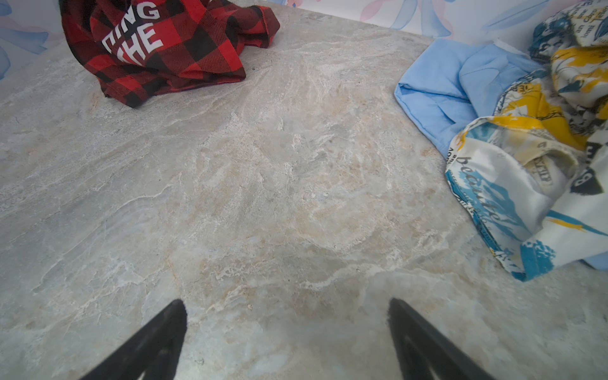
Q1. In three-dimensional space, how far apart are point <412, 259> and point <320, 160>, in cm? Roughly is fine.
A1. The distance is about 16 cm.

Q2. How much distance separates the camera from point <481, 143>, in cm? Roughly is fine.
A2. Close to 27 cm.

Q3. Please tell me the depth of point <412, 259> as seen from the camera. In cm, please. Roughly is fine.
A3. 24 cm from the camera.

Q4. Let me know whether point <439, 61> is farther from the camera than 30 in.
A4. No.

